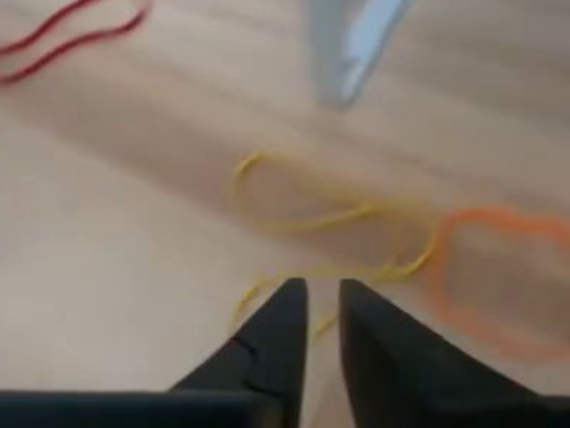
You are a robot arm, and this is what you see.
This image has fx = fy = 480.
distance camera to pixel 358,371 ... 8.7 centimeters.
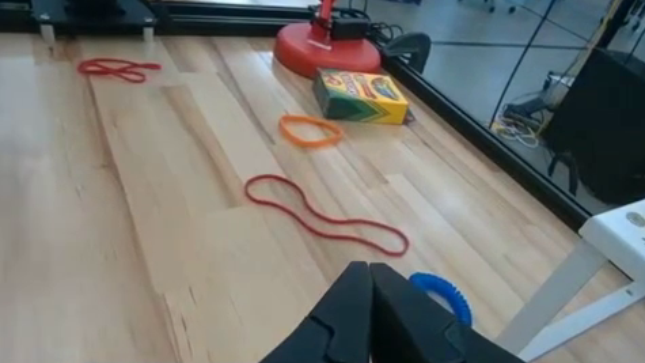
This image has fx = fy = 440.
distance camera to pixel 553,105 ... 266.3 centimeters.
